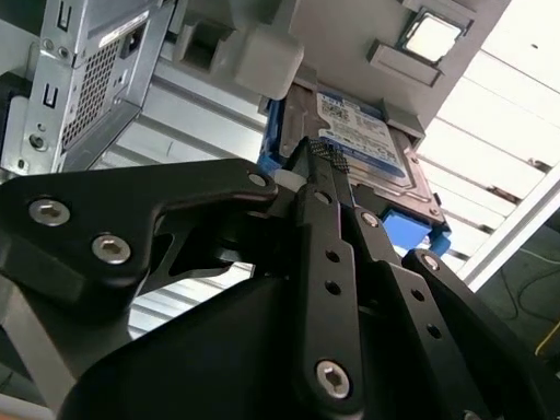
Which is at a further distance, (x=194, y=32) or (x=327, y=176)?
(x=194, y=32)

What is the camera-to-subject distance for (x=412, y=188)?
25.5 centimetres

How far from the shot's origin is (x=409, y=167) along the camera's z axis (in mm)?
280

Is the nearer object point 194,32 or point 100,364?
point 100,364

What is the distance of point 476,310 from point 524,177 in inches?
13.70

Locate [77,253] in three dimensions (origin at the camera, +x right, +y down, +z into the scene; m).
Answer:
(-0.032, 0.007, 0.069)

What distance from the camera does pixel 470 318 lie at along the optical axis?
3.96 inches

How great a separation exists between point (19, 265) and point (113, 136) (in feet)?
0.894

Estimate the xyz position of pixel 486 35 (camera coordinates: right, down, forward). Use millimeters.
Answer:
(157, -133, 320)

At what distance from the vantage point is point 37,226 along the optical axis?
70mm

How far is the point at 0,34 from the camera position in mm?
193

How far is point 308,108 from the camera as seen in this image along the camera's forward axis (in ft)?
0.947

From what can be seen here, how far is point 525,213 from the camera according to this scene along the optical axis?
1.369 feet

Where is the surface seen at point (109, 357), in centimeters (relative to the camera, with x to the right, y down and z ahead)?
(-2.4, 2.0, 6.2)

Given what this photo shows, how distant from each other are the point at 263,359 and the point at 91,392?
26 mm

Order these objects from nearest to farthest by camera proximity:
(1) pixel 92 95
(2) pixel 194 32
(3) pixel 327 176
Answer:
(3) pixel 327 176 → (1) pixel 92 95 → (2) pixel 194 32

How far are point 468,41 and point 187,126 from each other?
24.2 cm

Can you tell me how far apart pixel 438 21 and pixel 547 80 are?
11.6 cm

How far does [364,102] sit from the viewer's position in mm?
356

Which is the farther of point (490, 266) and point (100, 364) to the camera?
point (490, 266)

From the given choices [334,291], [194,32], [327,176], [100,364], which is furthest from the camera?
[194,32]

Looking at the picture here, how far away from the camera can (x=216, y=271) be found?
0.360 feet
